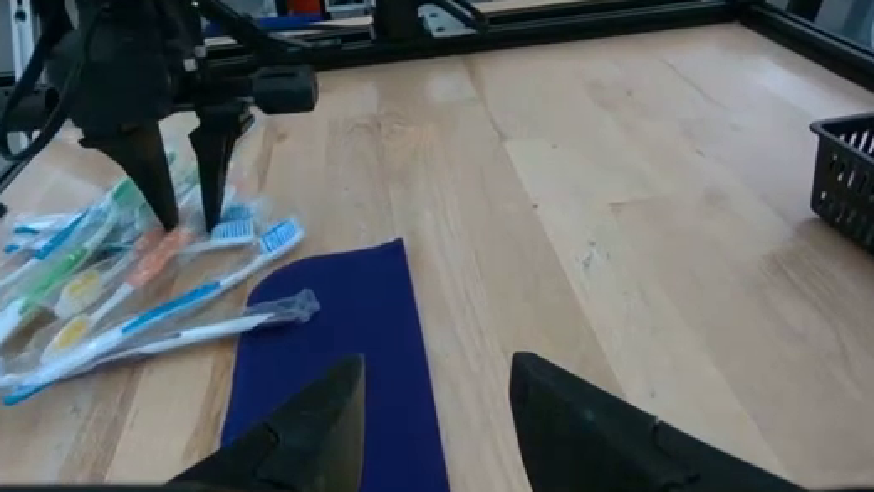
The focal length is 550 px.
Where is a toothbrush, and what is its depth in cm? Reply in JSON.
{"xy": [282, 237], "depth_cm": 35.6}
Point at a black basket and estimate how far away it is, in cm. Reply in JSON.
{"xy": [847, 162], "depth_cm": 28.3}
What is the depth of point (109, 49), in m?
0.266
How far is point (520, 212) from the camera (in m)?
0.356
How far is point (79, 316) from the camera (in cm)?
31.0
